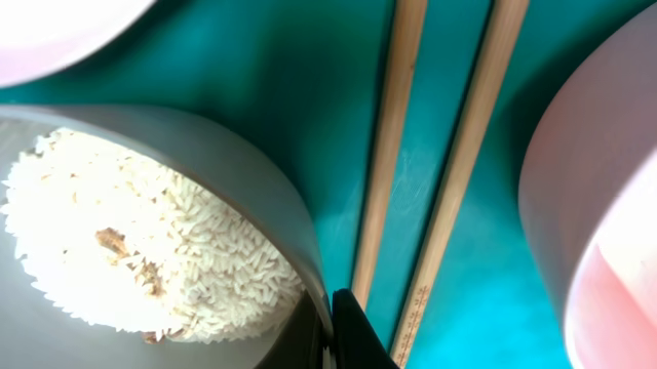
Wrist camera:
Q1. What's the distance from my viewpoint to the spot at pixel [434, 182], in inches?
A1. 4.2

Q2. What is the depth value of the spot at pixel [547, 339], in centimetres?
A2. 14.4

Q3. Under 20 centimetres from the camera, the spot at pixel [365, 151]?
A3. Yes.

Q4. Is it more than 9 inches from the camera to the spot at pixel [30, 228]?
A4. No.

